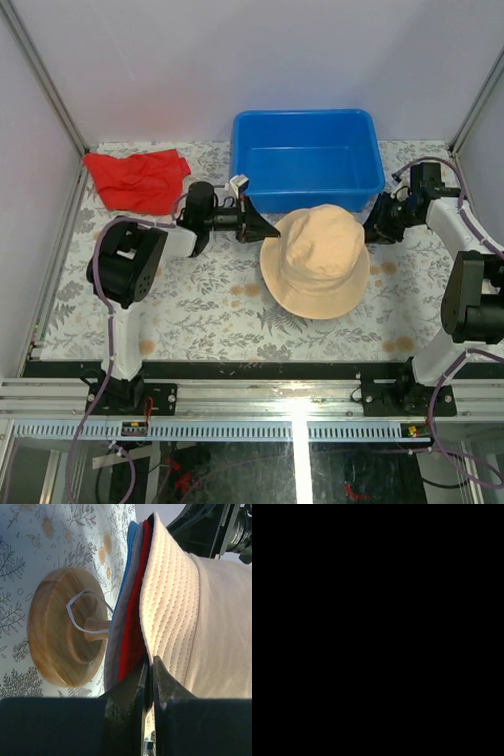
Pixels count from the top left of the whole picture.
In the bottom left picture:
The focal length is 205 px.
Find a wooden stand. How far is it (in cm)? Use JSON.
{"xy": [58, 640], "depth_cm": 21.4}
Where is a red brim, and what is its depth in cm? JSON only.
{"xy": [137, 624], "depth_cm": 13.9}
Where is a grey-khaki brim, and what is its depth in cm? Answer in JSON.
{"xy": [116, 646], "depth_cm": 14.2}
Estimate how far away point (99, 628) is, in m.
0.261
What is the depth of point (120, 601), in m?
0.140
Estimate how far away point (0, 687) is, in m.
0.173
